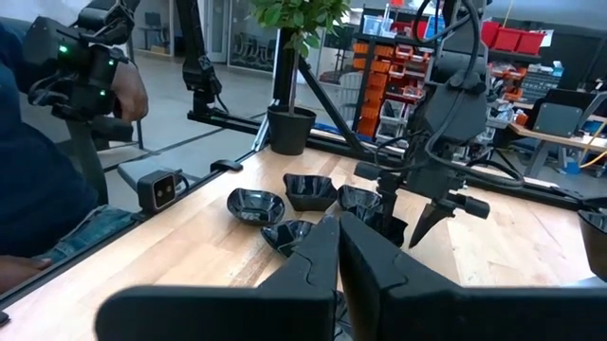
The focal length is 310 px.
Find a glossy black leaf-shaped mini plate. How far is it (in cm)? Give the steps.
Location: (256, 206)
Opposite edges: (226, 204), (284, 210)
Span in pixels = √((284 - 226)² + (210 - 204)²) = 58 px
Physical span ≈ 8.5 cm
Distance from the camera = focal length · physical span / span in pixels = 310 · 8.5 / 58 = 45.4 cm
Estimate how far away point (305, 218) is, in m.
0.48
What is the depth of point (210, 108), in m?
0.92
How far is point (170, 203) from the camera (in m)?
0.47
